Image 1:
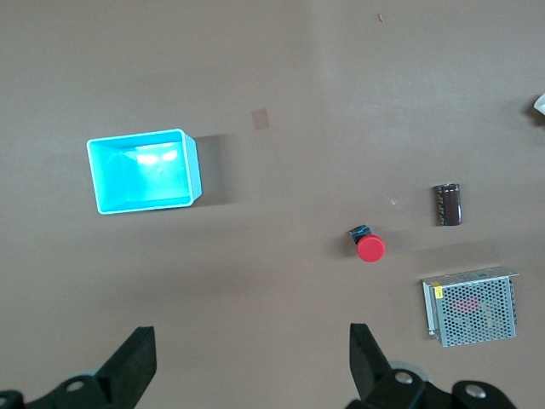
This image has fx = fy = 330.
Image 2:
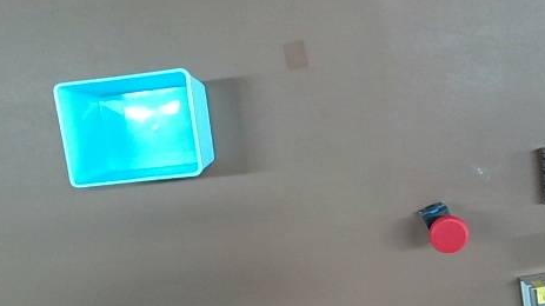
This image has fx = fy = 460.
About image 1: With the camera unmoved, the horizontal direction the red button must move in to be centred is left.
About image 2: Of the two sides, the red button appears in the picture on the right.
